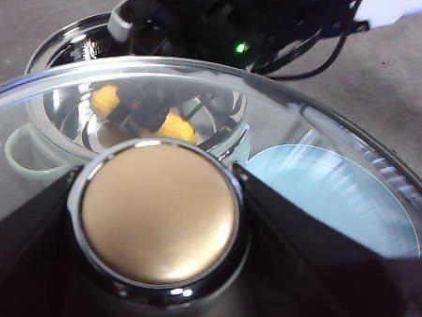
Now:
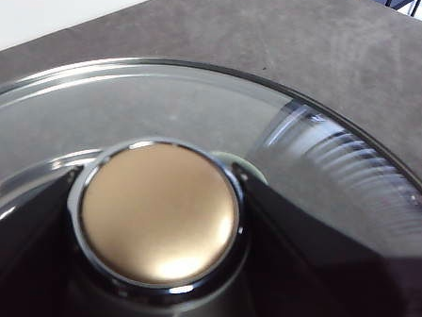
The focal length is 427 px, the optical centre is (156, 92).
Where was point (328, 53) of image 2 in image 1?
out of view
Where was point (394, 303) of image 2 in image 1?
on the gripper
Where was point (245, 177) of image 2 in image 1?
on the gripper
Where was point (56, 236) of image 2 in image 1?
on the gripper
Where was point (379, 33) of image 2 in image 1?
out of view
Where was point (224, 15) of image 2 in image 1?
out of view
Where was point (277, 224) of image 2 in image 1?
on the gripper
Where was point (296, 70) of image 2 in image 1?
out of view
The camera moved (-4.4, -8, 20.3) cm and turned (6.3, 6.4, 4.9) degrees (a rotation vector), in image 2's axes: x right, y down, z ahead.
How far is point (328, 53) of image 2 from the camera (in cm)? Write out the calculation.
Same point in image 1: out of view, so can't triangulate
Depth ≈ 71.3 cm
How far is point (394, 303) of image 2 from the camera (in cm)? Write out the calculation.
Same point in image 1: it moves with the camera, so can't triangulate
Depth ≈ 6.0 cm
